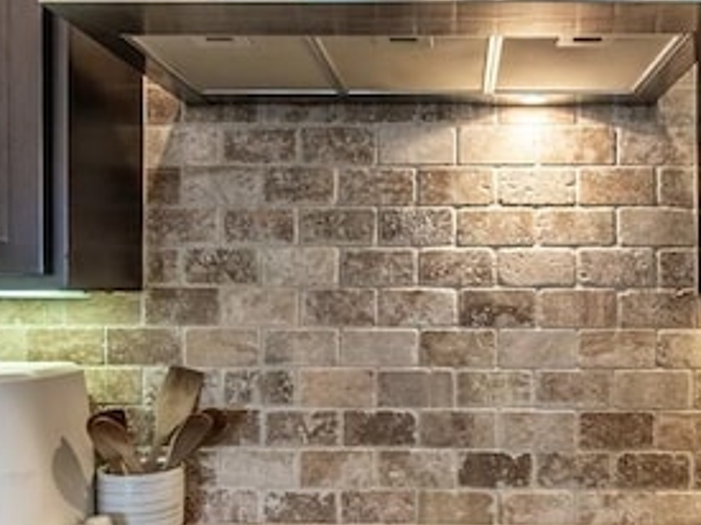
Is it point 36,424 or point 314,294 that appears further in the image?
point 314,294

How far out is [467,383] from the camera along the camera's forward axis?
1.64m

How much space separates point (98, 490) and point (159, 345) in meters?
0.30

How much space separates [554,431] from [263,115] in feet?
2.70

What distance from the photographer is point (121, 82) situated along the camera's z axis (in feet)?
5.29

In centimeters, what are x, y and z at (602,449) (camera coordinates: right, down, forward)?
(48, 36, 160)

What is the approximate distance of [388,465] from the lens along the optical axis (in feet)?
5.40

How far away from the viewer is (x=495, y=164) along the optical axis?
1.66m

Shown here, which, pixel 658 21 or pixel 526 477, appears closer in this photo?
pixel 658 21

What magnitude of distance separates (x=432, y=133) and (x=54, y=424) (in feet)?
2.79

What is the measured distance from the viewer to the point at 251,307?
1.69 m

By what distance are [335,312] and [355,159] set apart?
11.6 inches

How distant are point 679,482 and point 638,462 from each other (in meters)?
0.09

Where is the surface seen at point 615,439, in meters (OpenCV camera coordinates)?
(0.51, 0.34, 1.60)

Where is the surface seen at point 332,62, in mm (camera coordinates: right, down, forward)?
(-25, -320, 1447)

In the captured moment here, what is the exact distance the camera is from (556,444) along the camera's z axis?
1609 mm

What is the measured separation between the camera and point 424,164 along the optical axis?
5.49 ft

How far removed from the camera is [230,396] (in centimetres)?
169

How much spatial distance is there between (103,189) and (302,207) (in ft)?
1.21

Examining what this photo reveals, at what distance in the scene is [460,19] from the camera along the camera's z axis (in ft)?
3.99

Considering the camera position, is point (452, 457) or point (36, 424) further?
point (452, 457)
